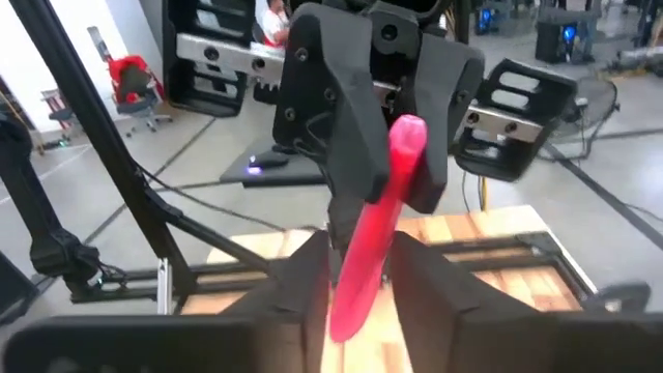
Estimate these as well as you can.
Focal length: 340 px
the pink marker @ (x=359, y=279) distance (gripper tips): 1cm.
